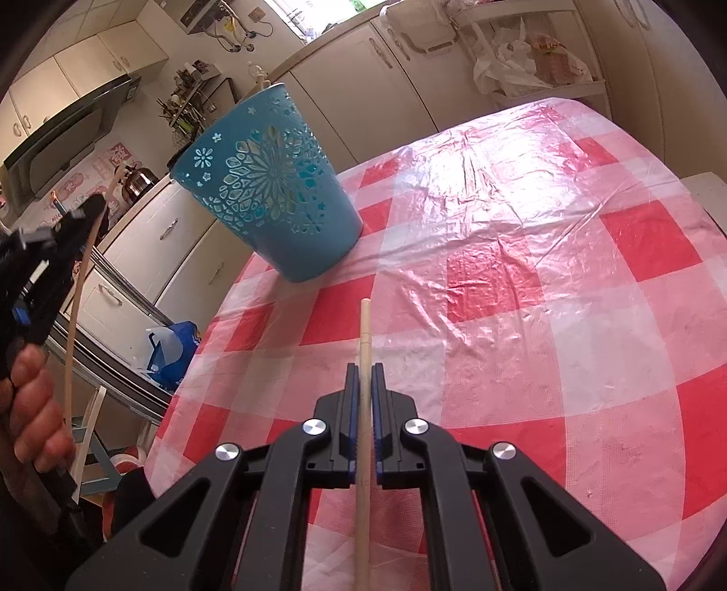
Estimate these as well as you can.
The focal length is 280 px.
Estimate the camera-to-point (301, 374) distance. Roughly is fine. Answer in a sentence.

Point (301, 374) is at a depth of 181 mm.

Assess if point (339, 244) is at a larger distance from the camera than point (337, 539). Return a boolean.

true

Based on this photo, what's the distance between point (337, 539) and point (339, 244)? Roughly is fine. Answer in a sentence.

A straight line from point (337, 539) to point (339, 244) would be 217 mm long.

